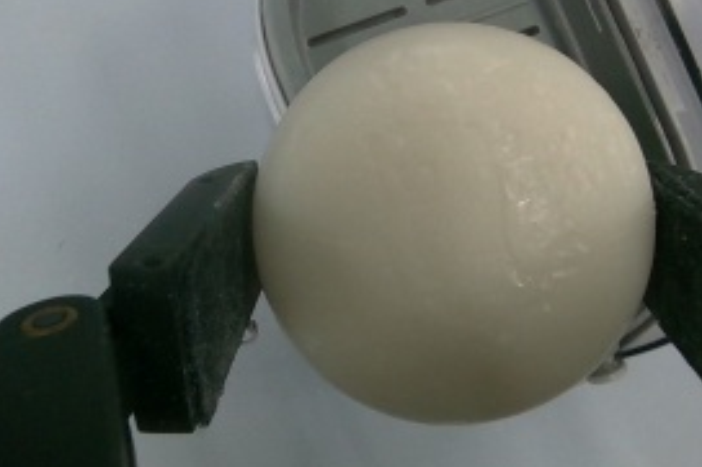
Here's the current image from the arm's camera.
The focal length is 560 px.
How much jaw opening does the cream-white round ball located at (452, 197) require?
Roughly 2.4 in
